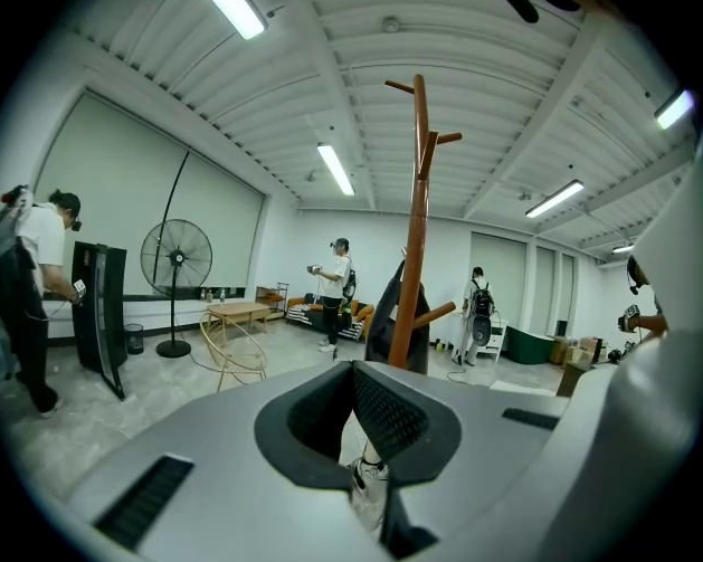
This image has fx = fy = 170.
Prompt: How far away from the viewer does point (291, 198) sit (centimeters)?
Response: 465.6cm.

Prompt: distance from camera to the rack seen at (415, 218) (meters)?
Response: 0.337m.

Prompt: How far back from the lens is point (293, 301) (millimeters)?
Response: 4636mm.

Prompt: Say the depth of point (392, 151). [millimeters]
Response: 2418mm.

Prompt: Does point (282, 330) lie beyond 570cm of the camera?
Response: No.

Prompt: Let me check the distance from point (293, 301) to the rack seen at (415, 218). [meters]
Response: 4.709m.

